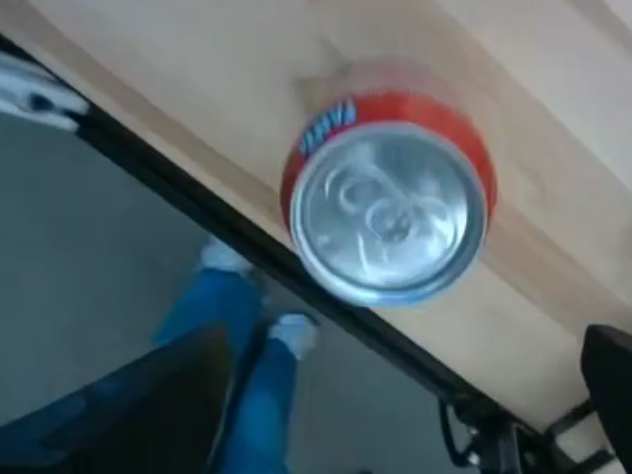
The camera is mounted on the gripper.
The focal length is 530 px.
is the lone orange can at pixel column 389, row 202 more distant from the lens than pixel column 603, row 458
no
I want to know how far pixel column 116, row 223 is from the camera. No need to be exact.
~115 centimetres
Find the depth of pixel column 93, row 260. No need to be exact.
~122 centimetres
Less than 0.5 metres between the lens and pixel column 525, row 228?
yes
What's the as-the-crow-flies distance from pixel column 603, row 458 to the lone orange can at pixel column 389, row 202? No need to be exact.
~23 centimetres
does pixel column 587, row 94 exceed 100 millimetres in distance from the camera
yes
